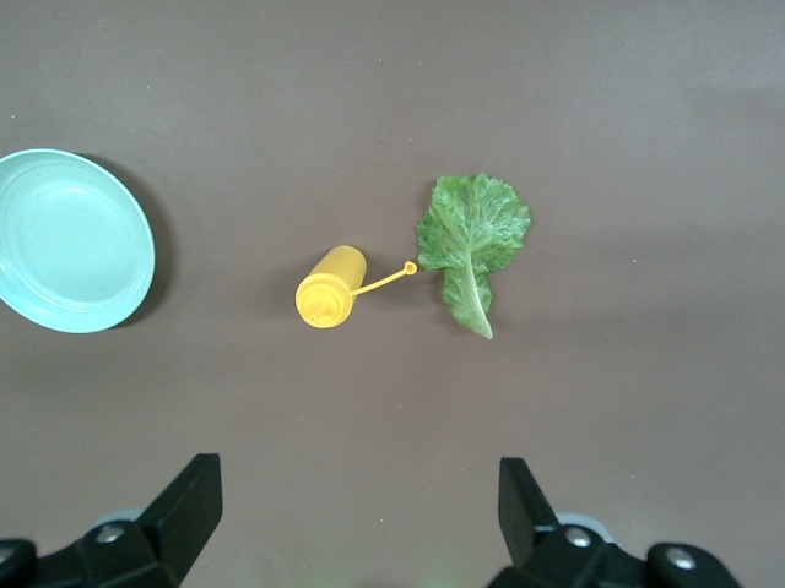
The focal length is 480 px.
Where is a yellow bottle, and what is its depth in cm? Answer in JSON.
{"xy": [325, 294], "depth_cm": 37.9}
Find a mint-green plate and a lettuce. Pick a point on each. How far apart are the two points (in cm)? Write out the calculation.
Mint-green plate: at (77, 250), depth ≈ 52.5 cm
Lettuce: at (475, 223), depth ≈ 49.2 cm
Difference in the image plane ≈ 43.8 cm
Depth difference = 52.5 - 49.2 = 3.3 cm
Distance = sqrt(difference in the image plane^2 + depth difference^2) = sqrt(43.8^2 + 3.3^2) = 43.9 cm
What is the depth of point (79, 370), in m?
0.571
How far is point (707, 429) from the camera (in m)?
0.571
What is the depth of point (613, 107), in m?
0.474
